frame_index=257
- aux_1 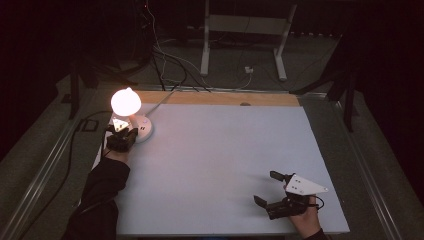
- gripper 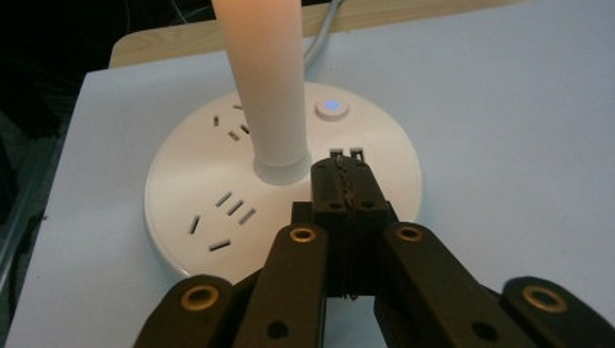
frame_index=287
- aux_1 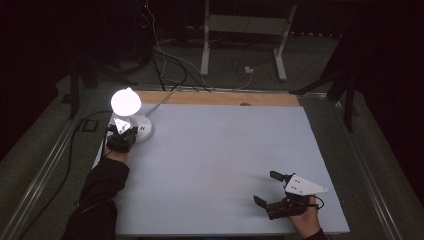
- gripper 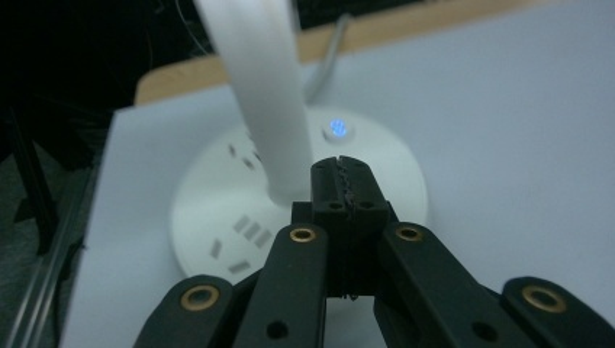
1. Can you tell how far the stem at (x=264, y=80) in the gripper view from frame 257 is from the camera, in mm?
91mm.
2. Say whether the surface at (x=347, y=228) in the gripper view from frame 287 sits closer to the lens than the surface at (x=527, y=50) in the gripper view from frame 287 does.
Yes.
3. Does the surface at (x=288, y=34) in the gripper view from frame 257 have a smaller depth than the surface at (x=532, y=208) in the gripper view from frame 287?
Yes.
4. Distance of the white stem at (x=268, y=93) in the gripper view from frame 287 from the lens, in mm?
95mm.
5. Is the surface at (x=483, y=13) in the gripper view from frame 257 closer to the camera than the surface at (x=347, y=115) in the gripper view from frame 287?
No.
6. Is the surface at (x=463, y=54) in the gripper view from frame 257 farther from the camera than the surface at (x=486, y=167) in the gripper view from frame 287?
Yes.
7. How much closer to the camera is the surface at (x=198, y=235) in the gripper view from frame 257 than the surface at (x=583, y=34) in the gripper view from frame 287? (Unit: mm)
122mm.
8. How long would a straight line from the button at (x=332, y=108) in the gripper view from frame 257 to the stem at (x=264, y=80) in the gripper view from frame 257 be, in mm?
65mm.
